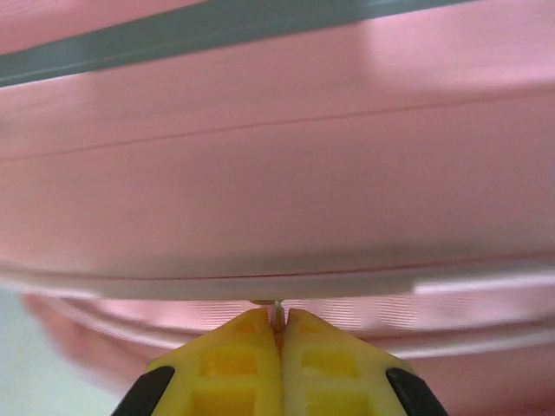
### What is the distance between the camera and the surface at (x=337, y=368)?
approximately 3 inches

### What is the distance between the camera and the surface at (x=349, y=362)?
approximately 3 inches

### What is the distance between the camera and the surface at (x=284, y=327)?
approximately 3 inches

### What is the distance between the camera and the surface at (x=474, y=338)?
approximately 6 inches

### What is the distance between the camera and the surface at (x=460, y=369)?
approximately 6 inches

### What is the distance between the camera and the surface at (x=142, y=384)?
approximately 2 inches

